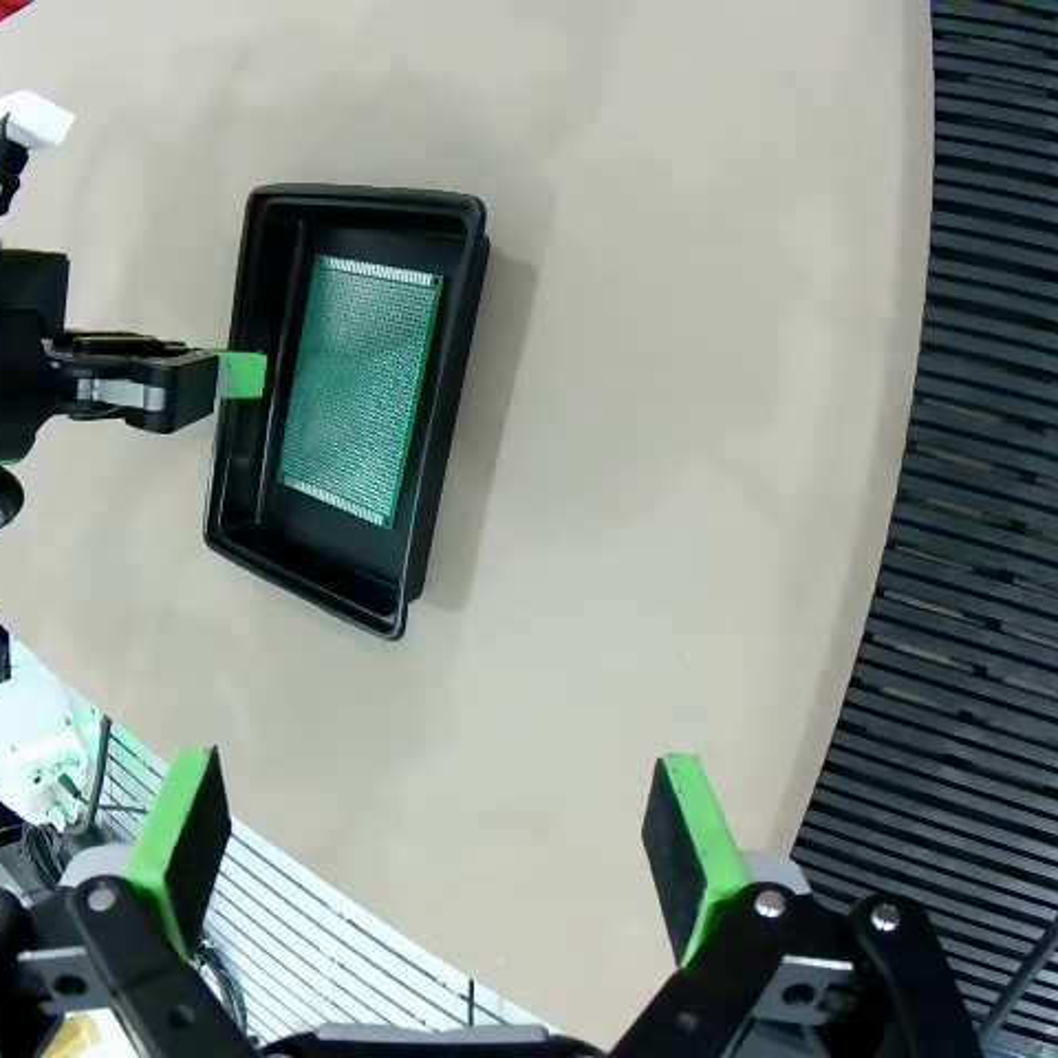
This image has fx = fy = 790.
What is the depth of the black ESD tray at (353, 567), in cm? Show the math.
Physical size ≈ 19.1 cm
Edges: (309, 601), (374, 187)
Size in the image = √((374 − 309)² + (601 − 187)²) = 419 px
Depth = focal length × physical size ÷ size in the image = 790 × 19.1 ÷ 419 = 36.0 cm
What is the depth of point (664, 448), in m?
0.29
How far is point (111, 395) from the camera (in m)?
0.29
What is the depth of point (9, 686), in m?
0.85
